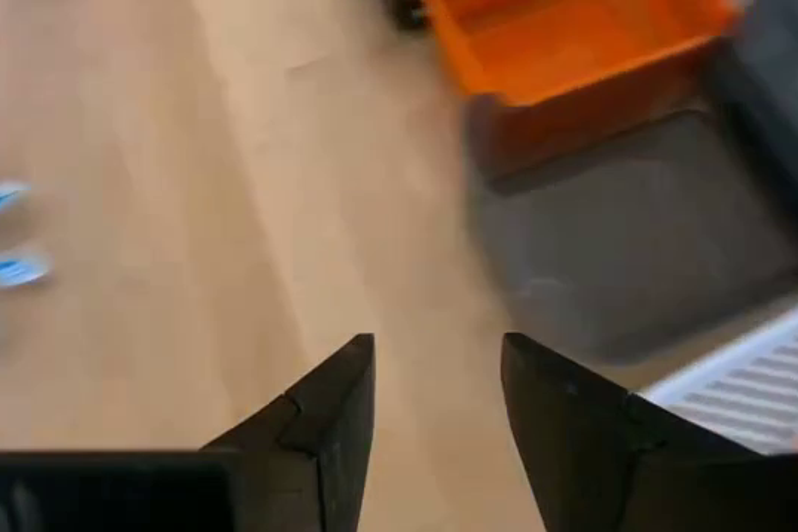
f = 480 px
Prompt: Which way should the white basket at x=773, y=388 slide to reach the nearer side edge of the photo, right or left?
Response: Right

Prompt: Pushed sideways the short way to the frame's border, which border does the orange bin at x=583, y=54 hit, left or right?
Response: Right

